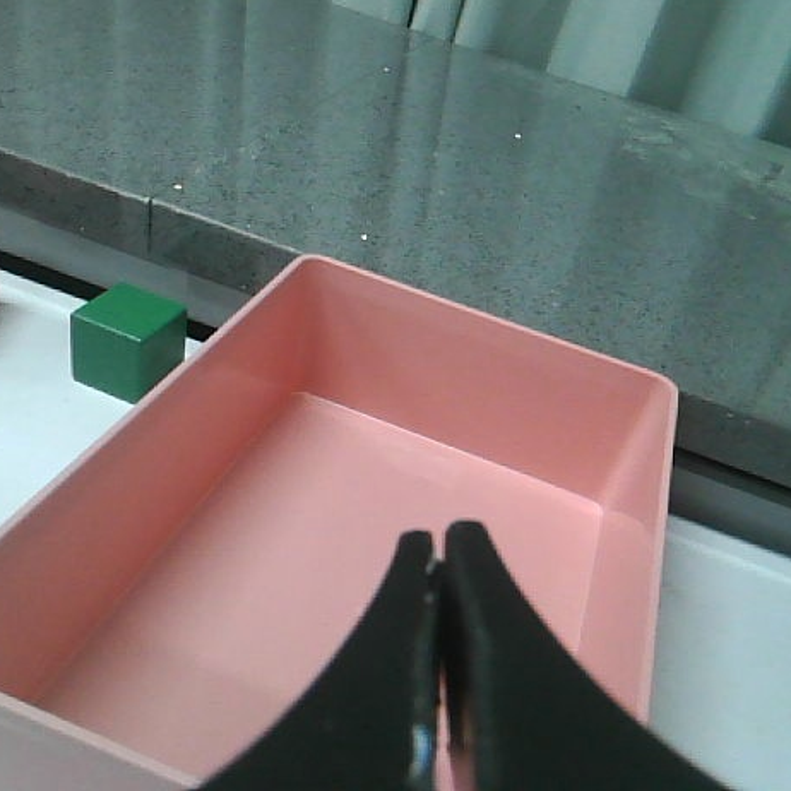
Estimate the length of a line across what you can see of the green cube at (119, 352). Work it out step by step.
Real size ≈ 6.6 cm
Edges: (105, 390), (144, 291)
Apparent size = √((144 − 105)² + (390 − 291)²) = 106 px
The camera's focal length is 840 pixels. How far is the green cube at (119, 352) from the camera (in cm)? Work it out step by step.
Depth = focal length × real size / apparent size = 840 × 6.6 / 106 = 52.3 cm
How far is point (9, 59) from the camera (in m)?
0.677
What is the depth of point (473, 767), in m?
0.070
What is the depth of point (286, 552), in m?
0.448
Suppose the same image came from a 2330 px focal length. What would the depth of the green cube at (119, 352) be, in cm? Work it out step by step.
Depth = focal length × real size / apparent size = 2330 × 6.6 / 106 = 145.1 cm
